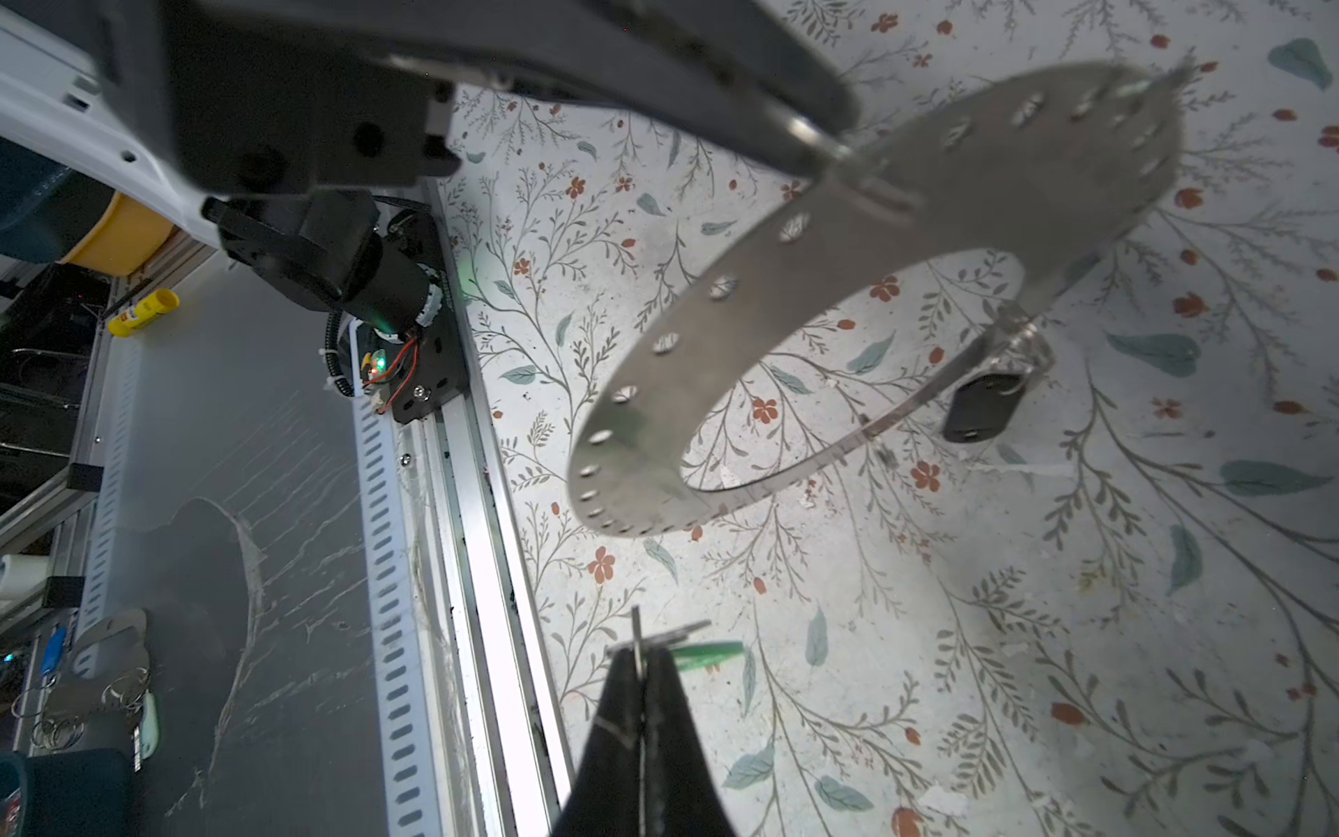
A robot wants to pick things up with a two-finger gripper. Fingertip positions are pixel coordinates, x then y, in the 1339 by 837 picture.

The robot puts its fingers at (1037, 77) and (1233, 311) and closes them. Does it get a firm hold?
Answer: Yes

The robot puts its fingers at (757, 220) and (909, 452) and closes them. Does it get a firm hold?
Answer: Yes

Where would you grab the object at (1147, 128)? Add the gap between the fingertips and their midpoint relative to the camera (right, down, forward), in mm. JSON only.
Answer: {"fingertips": [[860, 210], [964, 340]], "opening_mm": 29, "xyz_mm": [45, -22, 80]}

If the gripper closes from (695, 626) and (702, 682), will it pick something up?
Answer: No

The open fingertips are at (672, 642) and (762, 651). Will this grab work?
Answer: Yes

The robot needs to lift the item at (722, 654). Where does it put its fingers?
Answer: [[660, 633], [778, 672]]

